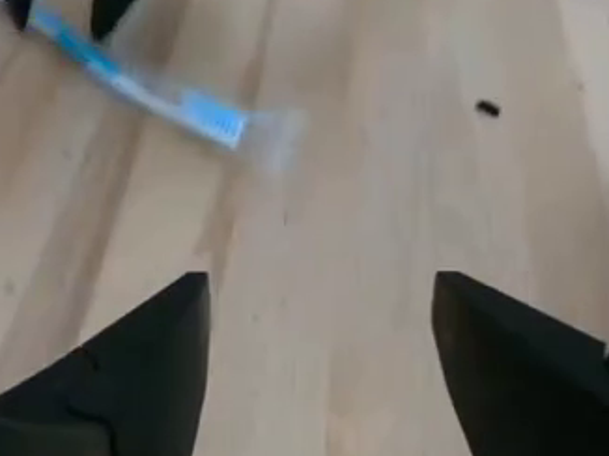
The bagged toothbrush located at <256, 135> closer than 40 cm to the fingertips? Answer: Yep
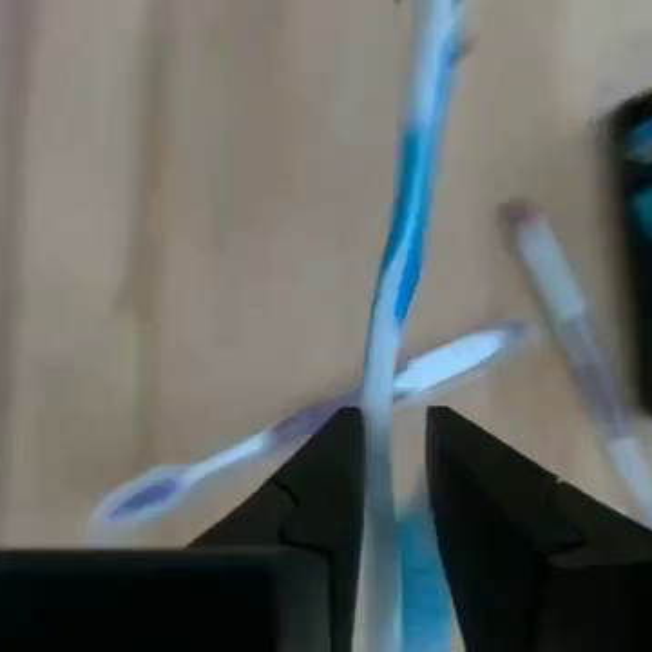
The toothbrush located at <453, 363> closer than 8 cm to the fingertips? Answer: Nope
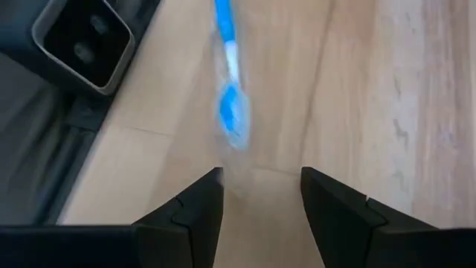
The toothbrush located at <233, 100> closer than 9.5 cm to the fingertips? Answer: Yep
